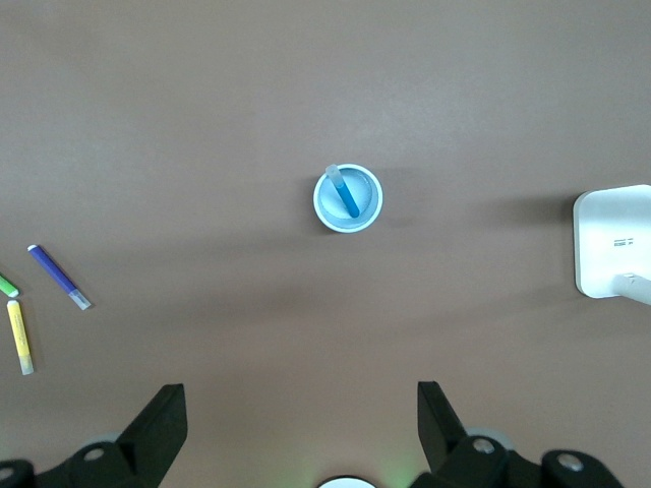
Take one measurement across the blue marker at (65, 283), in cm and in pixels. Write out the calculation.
Real size ≈ 13.2 cm
Edge pixels: (31, 245), (87, 307)
Size in pixels = √((87 - 31)² + (307 - 245)²) = 84 px
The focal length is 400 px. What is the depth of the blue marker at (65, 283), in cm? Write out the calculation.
Distance = focal length × real size / size in pixels = 400 × 13.2 / 84 = 62.9 cm
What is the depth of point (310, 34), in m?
0.569
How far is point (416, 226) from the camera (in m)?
0.615
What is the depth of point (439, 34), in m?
0.563
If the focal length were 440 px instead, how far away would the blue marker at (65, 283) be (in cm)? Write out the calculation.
Distance = focal length × real size / size in pixels = 440 × 13.2 / 84 = 69.1 cm
